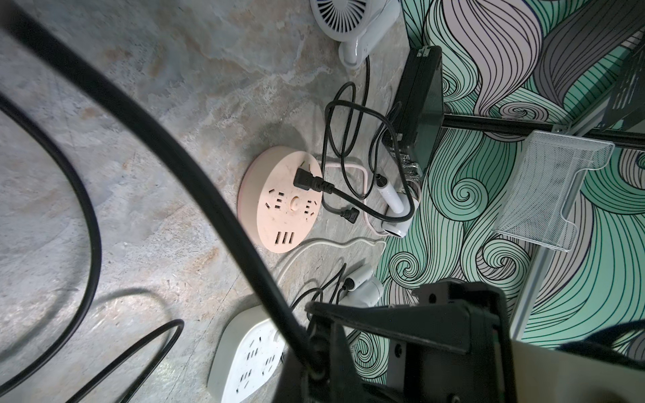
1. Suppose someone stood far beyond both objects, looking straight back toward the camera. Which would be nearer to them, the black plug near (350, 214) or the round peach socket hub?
The black plug
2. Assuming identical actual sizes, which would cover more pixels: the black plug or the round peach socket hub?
The round peach socket hub
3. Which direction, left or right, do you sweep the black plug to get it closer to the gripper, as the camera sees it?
Left
